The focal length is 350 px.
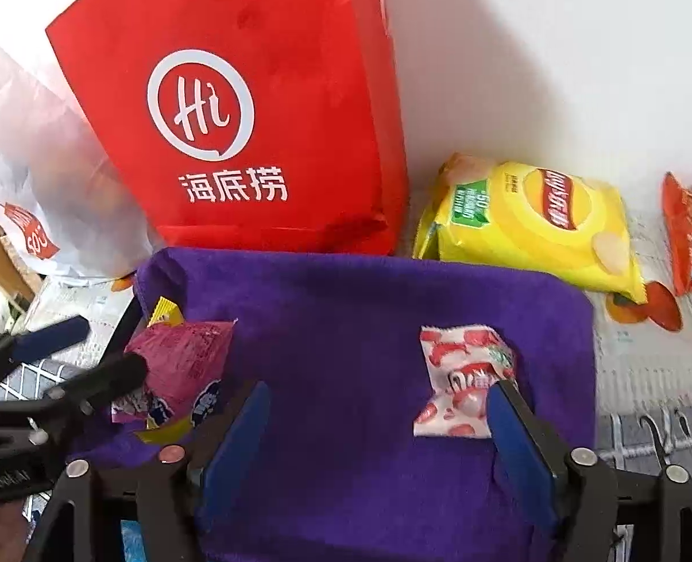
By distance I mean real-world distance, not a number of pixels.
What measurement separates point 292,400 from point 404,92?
0.829 feet

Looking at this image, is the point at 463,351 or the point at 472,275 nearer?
the point at 463,351

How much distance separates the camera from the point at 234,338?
259mm

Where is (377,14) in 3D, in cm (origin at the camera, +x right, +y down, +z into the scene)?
(1.4, -16.0, 16.7)

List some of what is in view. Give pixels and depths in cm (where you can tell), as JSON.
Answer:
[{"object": "yellow chip bag", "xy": [537, 223], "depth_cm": 22.9}, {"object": "tabletop", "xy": [687, 355]}, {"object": "pink snack packet", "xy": [181, 366], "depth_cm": 18.8}, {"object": "purple towel", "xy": [347, 314], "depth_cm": 24.9}, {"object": "candy packet", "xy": [463, 380], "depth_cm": 18.6}]

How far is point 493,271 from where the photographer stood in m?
0.216

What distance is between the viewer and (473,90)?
247 millimetres

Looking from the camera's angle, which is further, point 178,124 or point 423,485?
point 178,124

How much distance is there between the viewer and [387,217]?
23.9 centimetres

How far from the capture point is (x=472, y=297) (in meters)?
0.219

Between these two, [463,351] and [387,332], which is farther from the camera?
[387,332]

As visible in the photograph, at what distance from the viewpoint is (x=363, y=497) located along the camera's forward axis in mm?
172

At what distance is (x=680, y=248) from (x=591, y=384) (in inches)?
7.22

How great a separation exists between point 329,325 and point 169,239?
0.594ft

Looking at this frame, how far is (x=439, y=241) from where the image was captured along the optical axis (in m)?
0.244

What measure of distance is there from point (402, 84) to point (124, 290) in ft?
1.109

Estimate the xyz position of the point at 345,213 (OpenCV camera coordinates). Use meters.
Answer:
(-0.001, -0.044, 0.232)

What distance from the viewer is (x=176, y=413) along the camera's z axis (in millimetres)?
182
